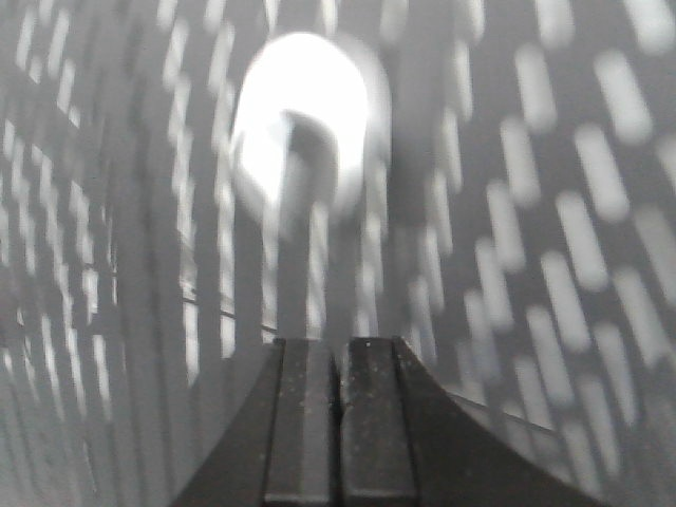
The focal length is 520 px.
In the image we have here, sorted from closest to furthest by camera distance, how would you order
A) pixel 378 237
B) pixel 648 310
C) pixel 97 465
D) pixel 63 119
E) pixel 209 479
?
pixel 209 479 < pixel 648 310 < pixel 378 237 < pixel 63 119 < pixel 97 465

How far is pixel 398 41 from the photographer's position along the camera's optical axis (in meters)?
0.14

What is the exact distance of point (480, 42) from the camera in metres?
0.13

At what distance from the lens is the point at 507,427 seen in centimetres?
15.1

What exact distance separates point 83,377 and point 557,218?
18.8 cm

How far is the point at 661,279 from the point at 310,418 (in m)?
0.10

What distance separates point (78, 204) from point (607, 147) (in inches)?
6.80

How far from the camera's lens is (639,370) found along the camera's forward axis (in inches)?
5.19

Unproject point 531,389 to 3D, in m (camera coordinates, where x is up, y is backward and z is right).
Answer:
(-0.042, -0.143, 0.053)

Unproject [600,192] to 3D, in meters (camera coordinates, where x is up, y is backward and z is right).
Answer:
(0.011, -0.129, 0.065)

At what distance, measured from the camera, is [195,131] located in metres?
0.17

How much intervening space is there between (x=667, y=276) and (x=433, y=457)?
9.0 centimetres

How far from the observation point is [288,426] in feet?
0.26

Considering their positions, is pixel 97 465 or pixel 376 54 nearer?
pixel 376 54

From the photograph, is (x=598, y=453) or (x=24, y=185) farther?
(x=24, y=185)

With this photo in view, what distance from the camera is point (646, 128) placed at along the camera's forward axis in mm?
123

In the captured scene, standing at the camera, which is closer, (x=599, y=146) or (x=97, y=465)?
(x=599, y=146)

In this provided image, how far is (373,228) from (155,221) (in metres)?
0.08

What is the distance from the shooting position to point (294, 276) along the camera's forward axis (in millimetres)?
167

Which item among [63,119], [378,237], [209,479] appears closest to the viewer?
[209,479]

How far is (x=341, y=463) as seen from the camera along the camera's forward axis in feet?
0.23

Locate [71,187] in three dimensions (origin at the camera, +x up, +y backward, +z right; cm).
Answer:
(1.8, -19.2, -9.6)

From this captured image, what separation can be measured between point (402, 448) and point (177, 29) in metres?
0.14
